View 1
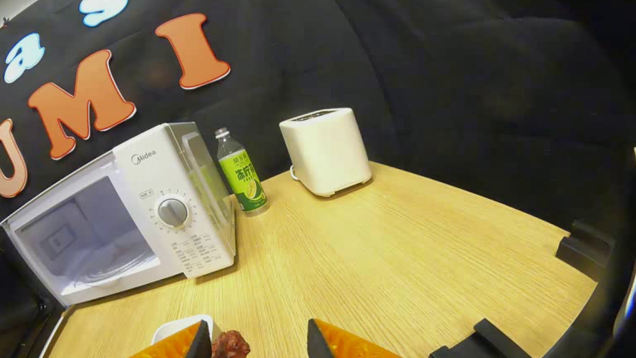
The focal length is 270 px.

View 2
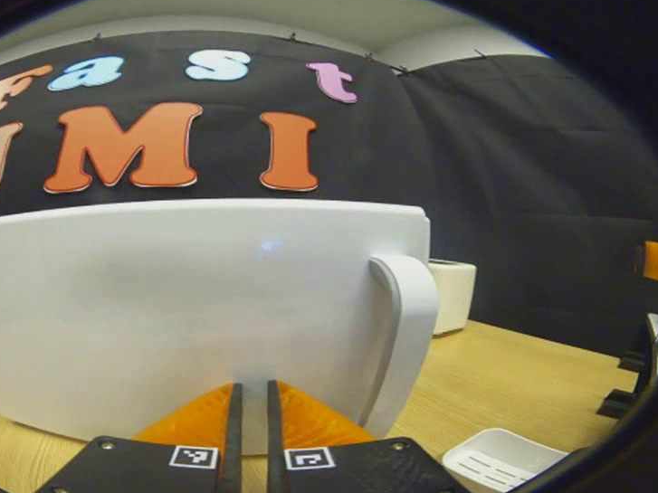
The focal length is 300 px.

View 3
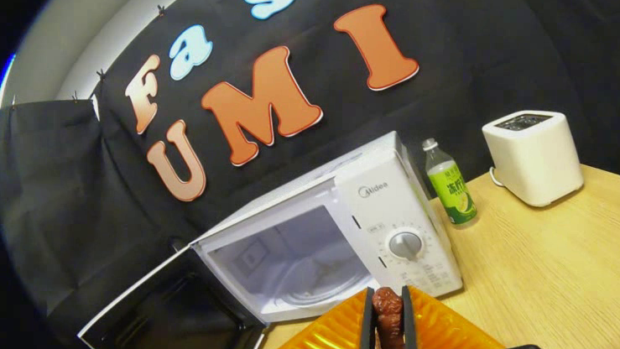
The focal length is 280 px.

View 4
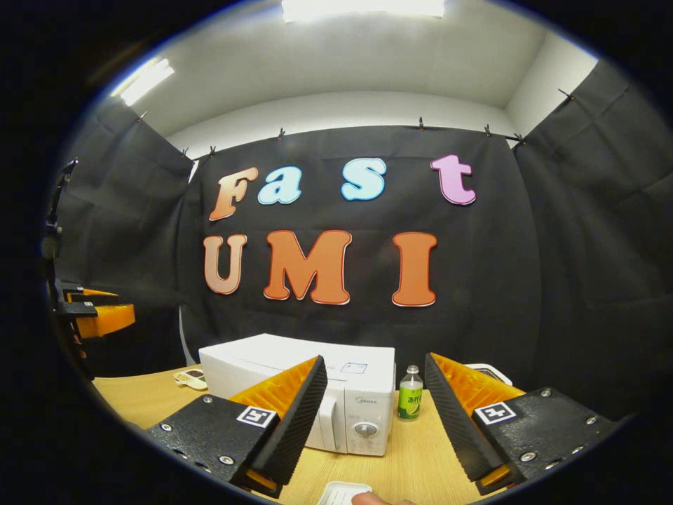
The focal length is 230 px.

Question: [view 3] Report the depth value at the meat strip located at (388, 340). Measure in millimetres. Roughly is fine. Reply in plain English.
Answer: The meat strip located at (388, 340) lies at roughly 96 millimeters from the camera.

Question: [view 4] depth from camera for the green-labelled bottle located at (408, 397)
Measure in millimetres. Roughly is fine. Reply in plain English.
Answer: The green-labelled bottle located at (408, 397) sits 436 millimeters from the camera.

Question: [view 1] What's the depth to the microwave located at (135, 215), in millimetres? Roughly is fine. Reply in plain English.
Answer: The microwave located at (135, 215) lies at roughly 317 millimeters from the camera.

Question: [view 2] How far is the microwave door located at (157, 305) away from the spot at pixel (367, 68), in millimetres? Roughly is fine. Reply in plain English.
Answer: The Euclidean distance from the microwave door located at (157, 305) to the spot at pixel (367, 68) measures 978 millimeters.

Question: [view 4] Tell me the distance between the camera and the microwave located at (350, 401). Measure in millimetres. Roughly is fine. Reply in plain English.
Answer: The depth of the microwave located at (350, 401) is 291 millimeters.

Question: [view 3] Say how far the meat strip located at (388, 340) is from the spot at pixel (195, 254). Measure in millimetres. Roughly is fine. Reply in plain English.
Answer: In the real scene, the meat strip located at (388, 340) and the spot at pixel (195, 254) are separated by 439 millimeters, point to point.

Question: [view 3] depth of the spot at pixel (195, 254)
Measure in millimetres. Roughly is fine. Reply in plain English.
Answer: Seen from the camera, the spot at pixel (195, 254) lies at a depth of 447 millimeters.

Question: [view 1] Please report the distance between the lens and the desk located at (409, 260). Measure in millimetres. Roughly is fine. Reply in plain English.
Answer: The z-distance from the camera to the desk located at (409, 260) is 289 millimeters.

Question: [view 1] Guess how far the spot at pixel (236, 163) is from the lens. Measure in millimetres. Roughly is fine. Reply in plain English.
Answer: The estimated depth of the spot at pixel (236, 163) from the camera is 519 millimeters.

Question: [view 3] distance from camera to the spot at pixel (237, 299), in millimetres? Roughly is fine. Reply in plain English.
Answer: The spot at pixel (237, 299) lies at roughly 479 millimeters from the camera.

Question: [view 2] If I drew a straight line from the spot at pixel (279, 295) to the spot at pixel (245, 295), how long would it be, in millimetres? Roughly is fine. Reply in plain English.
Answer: The spot at pixel (279, 295) and the spot at pixel (245, 295) are 16 millimeters apart.

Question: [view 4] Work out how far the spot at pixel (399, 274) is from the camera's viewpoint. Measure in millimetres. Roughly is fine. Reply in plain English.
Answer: From where the picture was taken, the spot at pixel (399, 274) is about 749 millimeters away.

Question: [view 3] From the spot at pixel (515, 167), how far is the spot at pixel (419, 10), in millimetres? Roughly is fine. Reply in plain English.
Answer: Straight-line distance, the spot at pixel (515, 167) to the spot at pixel (419, 10): 578 millimeters.

